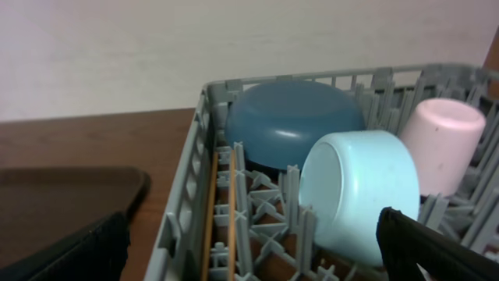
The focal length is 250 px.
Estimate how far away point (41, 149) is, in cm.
49.8
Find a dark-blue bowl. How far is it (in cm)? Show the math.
Location: (284, 112)
Edge pixels: (225, 125), (364, 125)
Size in pixels = 364 - 225 = 139 px
Physical size ~ 17.8 cm
Depth = focal length * physical size / size in pixels = 250 * 17.8 / 139 = 32.0 cm
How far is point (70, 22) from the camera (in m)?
0.519
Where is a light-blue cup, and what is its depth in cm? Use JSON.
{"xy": [359, 176], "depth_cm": 18.1}
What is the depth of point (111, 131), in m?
0.541
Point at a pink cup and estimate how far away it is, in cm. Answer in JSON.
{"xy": [444, 127], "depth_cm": 23.2}
